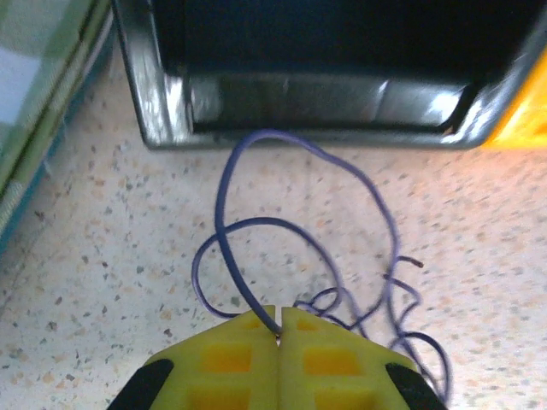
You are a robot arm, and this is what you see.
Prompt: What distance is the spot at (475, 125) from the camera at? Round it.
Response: 11 cm

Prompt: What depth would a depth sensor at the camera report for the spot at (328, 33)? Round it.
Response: 15 cm

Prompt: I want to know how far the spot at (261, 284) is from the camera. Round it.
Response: 13 cm

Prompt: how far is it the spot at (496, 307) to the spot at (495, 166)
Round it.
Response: 7 cm

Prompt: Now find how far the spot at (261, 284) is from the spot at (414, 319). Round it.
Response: 7 cm

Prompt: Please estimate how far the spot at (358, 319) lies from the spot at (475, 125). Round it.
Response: 9 cm

